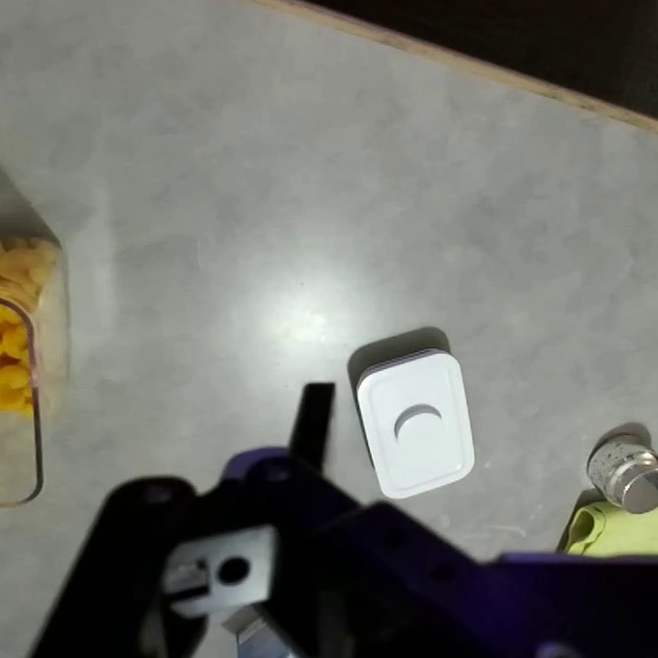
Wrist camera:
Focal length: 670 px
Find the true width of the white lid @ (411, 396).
approximately 106 millimetres
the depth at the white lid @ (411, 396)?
approximately 662 millimetres
